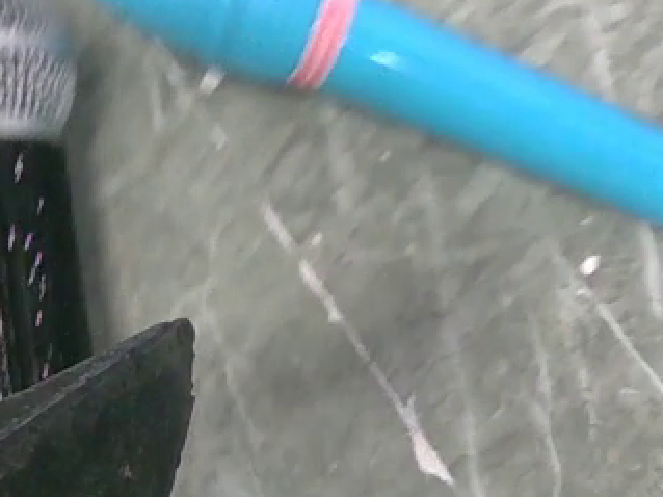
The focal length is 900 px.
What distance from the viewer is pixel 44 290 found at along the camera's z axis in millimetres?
249

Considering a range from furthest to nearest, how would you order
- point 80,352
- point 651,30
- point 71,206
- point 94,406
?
1. point 651,30
2. point 71,206
3. point 80,352
4. point 94,406

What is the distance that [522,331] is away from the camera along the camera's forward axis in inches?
11.94

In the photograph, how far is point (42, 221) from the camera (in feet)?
0.823

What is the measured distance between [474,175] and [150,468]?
196 mm

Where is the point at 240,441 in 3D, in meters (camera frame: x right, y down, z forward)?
(-0.027, 0.059, 0.283)

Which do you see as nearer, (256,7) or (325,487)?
(256,7)

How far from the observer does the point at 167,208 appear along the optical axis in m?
0.290

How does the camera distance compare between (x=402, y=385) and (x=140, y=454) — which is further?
(x=402, y=385)

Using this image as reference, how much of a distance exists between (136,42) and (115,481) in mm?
200

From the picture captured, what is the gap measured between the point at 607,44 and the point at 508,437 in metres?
0.149

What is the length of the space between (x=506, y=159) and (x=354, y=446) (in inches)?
4.12

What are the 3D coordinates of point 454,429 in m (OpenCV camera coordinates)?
(0.041, 0.060, 0.294)

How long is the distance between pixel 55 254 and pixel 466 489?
145 millimetres

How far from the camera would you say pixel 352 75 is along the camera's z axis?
0.274 m

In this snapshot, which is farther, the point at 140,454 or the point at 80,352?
the point at 80,352

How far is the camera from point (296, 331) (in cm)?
29.1

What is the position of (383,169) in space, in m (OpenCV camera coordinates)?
(0.018, -0.026, 0.303)

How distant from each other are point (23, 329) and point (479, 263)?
14.2cm

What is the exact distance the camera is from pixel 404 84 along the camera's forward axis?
0.902 ft

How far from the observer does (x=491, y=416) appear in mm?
297

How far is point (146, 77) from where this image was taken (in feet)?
0.967

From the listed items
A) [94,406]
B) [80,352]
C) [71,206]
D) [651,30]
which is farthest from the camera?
[651,30]
